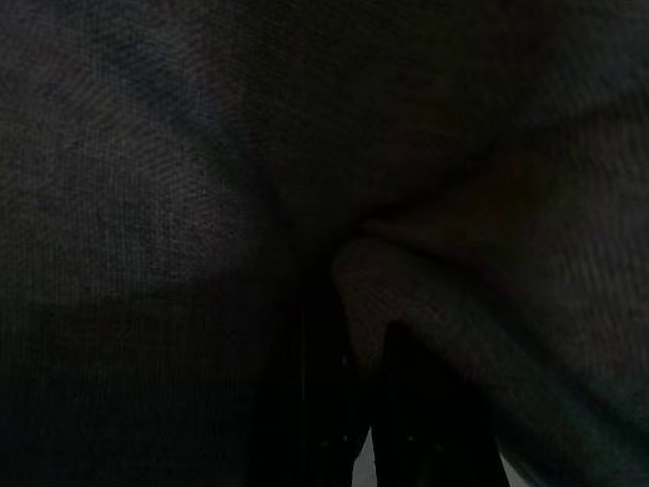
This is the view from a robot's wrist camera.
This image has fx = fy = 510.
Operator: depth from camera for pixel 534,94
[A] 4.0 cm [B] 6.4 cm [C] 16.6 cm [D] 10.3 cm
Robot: [B] 6.4 cm
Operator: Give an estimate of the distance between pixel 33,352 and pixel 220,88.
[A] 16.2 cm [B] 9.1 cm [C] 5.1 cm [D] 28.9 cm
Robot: [C] 5.1 cm
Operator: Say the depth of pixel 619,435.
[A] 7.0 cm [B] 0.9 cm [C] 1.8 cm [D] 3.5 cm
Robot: [A] 7.0 cm
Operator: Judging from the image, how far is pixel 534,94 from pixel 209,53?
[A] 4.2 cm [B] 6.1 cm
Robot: [A] 4.2 cm
